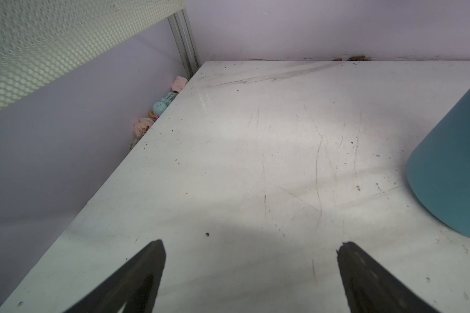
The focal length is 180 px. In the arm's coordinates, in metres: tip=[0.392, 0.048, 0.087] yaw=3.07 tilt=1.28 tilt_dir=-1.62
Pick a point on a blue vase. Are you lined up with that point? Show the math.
Blue vase: at (462, 164)
Where the gripper would land if it went straight down: (262, 286)
Gap right in the image ≈ 0.141 m
Gap up in the image ≈ 0.047 m
Image right, in the arm's axes = (cos(yaw), sin(yaw)) = (cos(3.07), sin(3.07)) = (-0.997, 0.072)
Image up, in the arm's axes = (-sin(yaw), cos(yaw)) = (-0.072, -0.997)
Move = gap right × image right + gap up × image up = 0.141 × (-0.997, 0.072) + 0.047 × (-0.072, -0.997) = (-0.144, -0.037) m
Target = tip + move = (0.392, 0.048) + (-0.144, -0.037) = (0.248, 0.011) m
Length of the move = √((-0.144)² + (-0.037)²) = 0.149 m
Lined up (within 0.02 m)? 0.149 ≥ 0.02, so no
